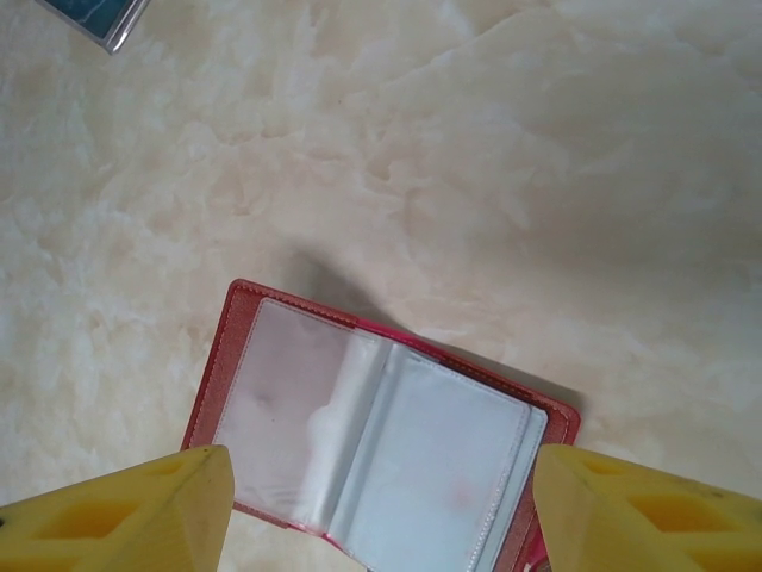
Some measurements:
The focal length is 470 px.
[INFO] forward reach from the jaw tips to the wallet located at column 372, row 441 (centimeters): 8.7
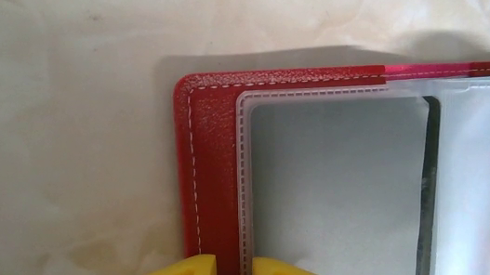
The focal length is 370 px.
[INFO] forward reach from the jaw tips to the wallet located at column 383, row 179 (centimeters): 2.4
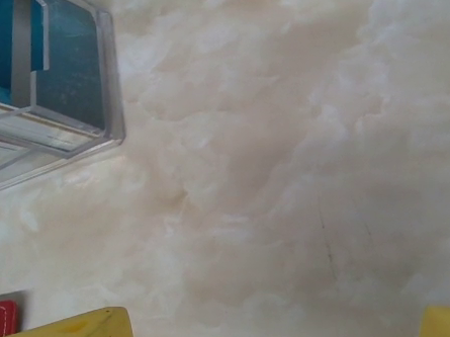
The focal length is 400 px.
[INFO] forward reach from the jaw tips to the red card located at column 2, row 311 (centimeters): 7.3
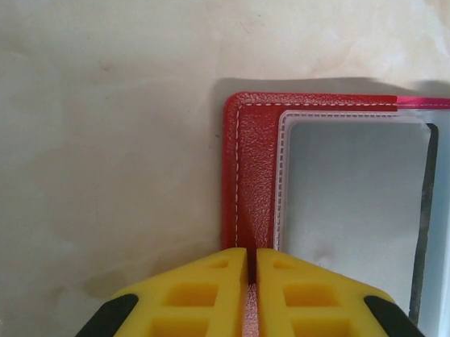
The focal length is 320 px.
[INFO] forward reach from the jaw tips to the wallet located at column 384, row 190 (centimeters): 2.5
